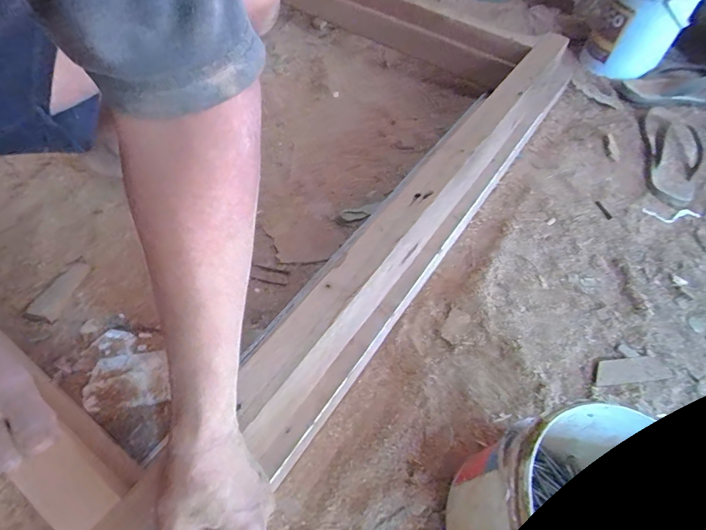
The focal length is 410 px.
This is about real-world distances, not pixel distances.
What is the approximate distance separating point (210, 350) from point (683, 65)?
4.283 ft

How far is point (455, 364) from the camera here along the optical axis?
0.553 m

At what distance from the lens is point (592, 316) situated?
0.608 metres

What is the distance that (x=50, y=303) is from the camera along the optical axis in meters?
0.579

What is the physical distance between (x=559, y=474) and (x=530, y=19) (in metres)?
1.098

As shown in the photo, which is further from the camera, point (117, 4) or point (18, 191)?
point (18, 191)

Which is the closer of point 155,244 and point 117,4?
point 117,4

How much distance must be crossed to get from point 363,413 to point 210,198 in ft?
1.228

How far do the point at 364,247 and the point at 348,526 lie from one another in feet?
1.010

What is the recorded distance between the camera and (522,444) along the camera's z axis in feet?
1.076

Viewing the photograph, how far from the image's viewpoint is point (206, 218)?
235 mm

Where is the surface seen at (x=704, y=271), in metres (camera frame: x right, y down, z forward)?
(0.595, 0.012, 0.688)

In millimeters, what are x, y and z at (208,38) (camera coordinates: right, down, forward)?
(-71, -111, 200)

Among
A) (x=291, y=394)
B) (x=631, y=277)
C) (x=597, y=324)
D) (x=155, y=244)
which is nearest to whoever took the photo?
(x=155, y=244)

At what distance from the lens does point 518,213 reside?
713mm

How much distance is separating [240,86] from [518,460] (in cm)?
33.5

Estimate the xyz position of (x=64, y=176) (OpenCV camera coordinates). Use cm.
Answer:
(-50.2, -15.4, 70.7)

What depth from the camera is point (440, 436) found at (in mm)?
500

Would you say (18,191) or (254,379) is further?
(18,191)

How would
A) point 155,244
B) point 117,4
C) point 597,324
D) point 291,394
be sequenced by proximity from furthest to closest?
point 597,324, point 291,394, point 155,244, point 117,4

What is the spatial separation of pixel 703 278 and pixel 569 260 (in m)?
0.227

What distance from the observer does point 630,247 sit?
696 mm

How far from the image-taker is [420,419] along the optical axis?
1.672 ft
